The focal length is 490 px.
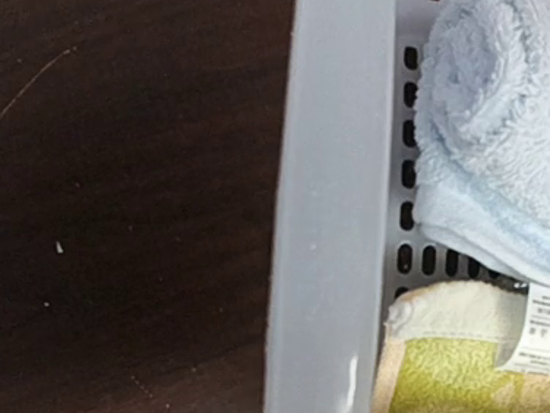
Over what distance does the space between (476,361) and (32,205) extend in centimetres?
16.9

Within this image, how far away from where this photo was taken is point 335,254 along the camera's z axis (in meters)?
0.070

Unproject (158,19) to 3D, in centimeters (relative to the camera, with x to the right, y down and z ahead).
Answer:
(-4.6, -7.4, 18.3)

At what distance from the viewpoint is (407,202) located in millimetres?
166

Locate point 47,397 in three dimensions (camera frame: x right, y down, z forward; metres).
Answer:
(-0.088, 0.071, 0.165)

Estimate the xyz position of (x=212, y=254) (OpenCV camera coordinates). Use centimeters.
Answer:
(-2.2, 1.7, 17.6)

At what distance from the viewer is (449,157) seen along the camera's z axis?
13.7cm

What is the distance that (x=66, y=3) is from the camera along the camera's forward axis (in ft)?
0.591

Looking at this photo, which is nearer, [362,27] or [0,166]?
[362,27]

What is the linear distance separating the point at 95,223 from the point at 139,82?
55mm

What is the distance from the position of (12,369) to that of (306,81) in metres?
0.162

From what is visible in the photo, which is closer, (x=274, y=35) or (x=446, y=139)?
(x=446, y=139)

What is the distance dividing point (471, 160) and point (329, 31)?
2.85 inches

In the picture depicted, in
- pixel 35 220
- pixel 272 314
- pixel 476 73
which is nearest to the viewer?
pixel 272 314

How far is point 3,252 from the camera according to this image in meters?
0.169

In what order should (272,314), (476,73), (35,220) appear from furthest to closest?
(35,220) → (476,73) → (272,314)

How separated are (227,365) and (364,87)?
12.9 centimetres

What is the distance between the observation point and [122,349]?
0.169m

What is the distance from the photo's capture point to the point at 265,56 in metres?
0.185

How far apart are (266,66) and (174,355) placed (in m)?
0.113

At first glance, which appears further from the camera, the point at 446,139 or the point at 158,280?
the point at 158,280

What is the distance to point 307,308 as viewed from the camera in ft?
0.227

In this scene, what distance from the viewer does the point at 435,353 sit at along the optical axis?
0.495 feet
